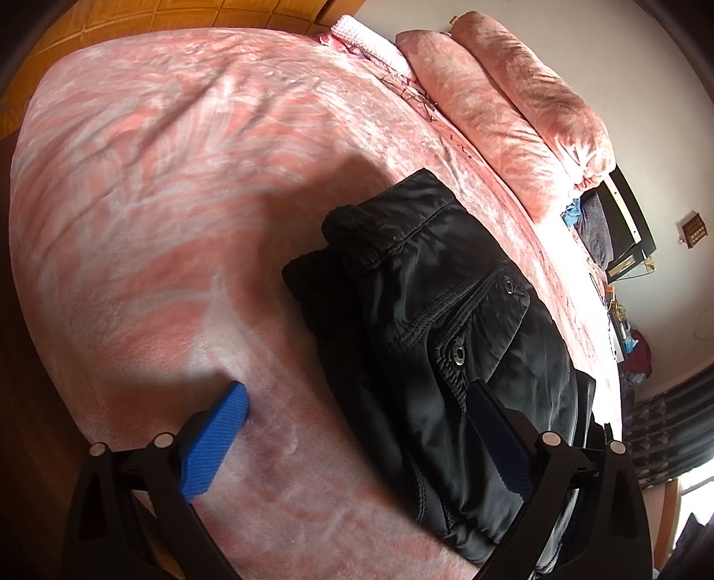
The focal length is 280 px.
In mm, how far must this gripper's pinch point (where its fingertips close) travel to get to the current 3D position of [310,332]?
30

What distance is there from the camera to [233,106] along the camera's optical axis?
0.560 ft

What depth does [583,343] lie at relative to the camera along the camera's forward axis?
1.358ft

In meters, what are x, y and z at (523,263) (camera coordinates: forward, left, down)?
(0.347, -0.245, -0.058)

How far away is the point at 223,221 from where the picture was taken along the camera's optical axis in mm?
130

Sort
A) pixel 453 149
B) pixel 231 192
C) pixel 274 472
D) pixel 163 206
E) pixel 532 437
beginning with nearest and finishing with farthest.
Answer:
1. pixel 532 437
2. pixel 274 472
3. pixel 163 206
4. pixel 231 192
5. pixel 453 149

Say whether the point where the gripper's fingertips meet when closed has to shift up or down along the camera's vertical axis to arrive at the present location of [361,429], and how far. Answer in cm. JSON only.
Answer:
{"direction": "down", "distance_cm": 2.1}

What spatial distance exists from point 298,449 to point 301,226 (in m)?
0.121

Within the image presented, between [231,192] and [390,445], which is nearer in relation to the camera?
[390,445]

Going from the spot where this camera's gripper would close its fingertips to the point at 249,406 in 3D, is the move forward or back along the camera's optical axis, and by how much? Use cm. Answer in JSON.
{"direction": "back", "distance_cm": 2.9}

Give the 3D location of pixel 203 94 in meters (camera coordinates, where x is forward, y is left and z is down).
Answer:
(0.160, 0.134, -0.184)

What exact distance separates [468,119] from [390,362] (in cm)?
65.0

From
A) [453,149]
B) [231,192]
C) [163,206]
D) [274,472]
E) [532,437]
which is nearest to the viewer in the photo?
[532,437]

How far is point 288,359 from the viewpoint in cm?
12.0

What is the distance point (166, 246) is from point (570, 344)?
528 mm

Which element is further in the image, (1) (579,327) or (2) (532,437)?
(1) (579,327)

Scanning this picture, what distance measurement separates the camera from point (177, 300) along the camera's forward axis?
102mm

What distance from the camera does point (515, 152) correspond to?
1.573 feet

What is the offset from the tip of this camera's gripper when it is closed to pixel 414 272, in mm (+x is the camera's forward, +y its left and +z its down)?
(9, -30, -50)

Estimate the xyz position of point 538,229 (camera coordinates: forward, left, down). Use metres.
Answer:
(0.538, -0.440, -0.176)

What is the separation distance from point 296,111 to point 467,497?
31.9cm

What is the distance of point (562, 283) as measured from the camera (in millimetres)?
474

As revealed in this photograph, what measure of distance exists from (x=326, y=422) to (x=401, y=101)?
0.525m

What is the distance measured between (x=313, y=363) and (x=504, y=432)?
8.7 cm

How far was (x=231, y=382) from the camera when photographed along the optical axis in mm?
98

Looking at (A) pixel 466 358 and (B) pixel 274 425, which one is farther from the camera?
(A) pixel 466 358

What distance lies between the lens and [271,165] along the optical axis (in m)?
0.165
